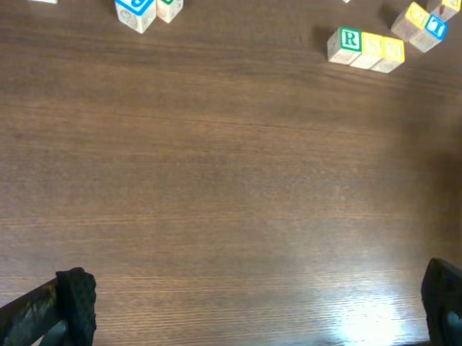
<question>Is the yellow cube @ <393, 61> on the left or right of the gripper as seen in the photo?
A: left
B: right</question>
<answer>B</answer>
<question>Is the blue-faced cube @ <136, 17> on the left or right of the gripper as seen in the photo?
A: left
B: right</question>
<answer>A</answer>
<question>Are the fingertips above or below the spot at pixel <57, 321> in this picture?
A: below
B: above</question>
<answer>B</answer>
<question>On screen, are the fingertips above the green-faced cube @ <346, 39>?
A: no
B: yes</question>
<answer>A</answer>
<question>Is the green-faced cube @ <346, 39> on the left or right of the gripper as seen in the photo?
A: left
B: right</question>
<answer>B</answer>
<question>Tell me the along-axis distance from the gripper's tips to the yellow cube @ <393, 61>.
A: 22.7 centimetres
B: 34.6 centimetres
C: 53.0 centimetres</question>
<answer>B</answer>
